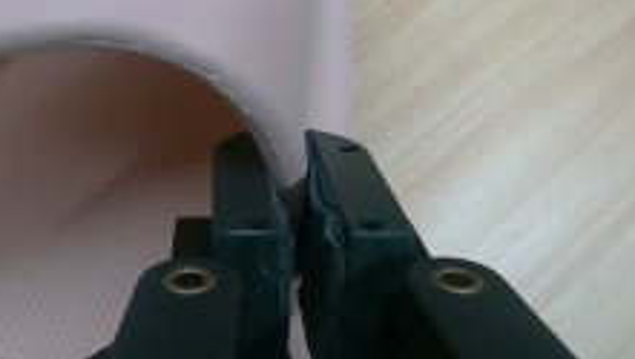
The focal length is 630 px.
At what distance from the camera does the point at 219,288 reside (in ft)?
0.247

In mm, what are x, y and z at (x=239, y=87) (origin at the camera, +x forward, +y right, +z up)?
(102, -13, 15)

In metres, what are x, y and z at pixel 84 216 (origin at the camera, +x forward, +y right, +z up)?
(0.171, -0.067, -0.011)

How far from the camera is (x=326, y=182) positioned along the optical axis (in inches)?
3.91

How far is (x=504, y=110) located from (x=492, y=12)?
32mm

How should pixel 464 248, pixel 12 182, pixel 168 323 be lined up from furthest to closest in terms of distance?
pixel 464 248, pixel 12 182, pixel 168 323

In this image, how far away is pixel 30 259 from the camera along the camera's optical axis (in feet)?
0.540

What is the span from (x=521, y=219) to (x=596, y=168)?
1.22 inches

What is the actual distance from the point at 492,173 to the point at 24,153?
0.139m

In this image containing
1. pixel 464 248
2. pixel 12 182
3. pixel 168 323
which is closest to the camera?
pixel 168 323

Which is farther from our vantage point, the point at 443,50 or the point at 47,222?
the point at 443,50

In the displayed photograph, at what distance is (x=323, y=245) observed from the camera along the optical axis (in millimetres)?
91

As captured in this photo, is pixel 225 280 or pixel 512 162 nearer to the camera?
pixel 225 280

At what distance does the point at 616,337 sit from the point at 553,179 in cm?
5.1

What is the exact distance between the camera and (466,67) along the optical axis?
0.203 m

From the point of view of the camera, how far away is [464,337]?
0.224 feet

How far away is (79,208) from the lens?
171 millimetres

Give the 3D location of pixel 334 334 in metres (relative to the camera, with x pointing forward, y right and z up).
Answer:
(0.086, 0.002, -0.021)

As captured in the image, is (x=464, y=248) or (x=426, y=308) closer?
(x=426, y=308)

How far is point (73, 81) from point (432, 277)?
13.1cm

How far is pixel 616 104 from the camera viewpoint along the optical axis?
0.213 meters

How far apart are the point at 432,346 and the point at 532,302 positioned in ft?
0.444

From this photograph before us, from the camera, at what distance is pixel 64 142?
17.1 centimetres
